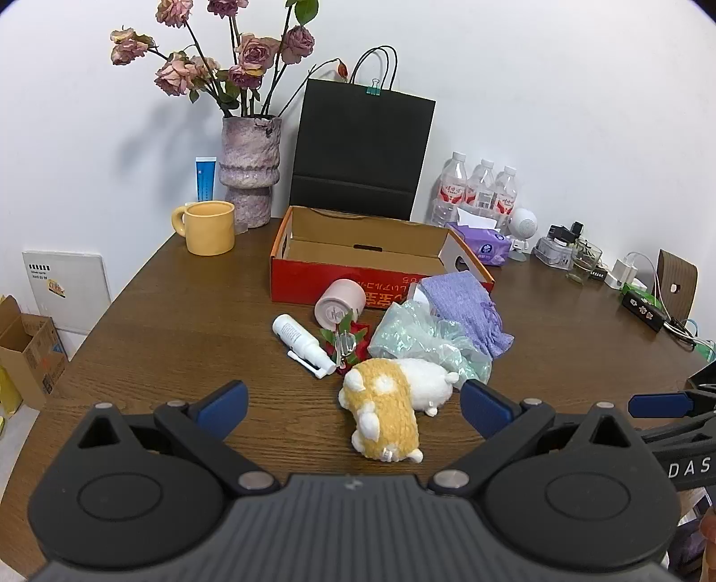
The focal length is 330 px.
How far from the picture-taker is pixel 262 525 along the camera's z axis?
0.04 m

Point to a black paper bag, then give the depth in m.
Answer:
[363,152], 0.614 m

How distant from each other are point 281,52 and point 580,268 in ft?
2.92

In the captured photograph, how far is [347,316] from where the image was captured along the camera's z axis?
0.39 m

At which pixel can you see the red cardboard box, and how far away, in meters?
(313, 282), 0.461 meters

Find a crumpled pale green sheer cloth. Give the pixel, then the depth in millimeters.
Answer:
(419, 334), 363 millimeters

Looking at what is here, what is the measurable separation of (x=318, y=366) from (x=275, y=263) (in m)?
0.16

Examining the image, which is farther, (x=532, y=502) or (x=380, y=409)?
(x=380, y=409)

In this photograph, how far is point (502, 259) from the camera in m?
0.72

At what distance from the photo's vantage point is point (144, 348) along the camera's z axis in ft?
1.14

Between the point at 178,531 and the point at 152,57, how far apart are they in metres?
0.92

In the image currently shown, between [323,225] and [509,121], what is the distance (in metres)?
0.55

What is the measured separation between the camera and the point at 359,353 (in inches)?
14.29

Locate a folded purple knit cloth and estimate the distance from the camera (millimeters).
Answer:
(463, 305), 418 millimeters

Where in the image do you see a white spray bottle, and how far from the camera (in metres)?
(298, 338), 0.379 metres

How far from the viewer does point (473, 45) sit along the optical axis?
1.918ft

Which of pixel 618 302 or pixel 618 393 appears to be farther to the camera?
pixel 618 302

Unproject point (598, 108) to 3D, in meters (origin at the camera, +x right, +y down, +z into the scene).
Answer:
(0.704, -0.557, 0.652)

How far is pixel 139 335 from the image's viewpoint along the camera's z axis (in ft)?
1.19

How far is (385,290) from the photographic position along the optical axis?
0.47 meters

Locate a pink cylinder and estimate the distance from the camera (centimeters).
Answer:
[340, 301], 40.9 centimeters

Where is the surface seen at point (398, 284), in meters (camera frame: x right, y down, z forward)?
(0.061, -0.023, 0.470)

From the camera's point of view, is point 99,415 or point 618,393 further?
point 618,393
